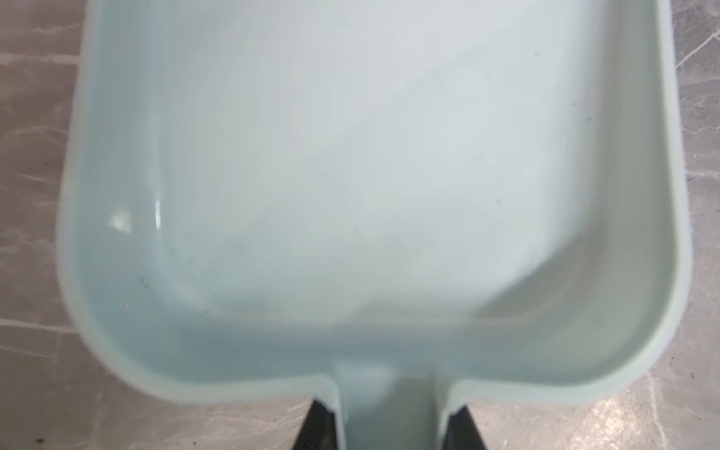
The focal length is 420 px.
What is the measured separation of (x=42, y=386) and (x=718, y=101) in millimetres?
401

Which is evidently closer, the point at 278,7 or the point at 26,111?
the point at 278,7

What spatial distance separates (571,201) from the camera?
0.105 m

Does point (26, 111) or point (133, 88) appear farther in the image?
point (26, 111)

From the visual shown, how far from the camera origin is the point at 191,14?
0.102 m

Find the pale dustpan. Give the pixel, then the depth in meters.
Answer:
(373, 115), 0.105 meters

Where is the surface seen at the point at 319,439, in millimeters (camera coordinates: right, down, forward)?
(-7, 36, 86)

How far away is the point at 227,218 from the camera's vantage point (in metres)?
0.105

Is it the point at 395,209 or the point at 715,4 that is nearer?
the point at 395,209

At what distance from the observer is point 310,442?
0.087 meters

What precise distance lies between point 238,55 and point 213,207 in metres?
0.035

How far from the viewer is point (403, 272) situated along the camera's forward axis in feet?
0.345

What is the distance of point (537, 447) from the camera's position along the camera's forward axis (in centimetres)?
21.6

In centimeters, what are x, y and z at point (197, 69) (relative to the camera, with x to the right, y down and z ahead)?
(-4.0, -3.6, 10.3)

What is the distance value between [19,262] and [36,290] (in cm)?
1.6

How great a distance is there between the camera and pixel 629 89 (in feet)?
0.330

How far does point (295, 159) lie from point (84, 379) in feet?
0.560

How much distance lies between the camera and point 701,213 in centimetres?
24.0
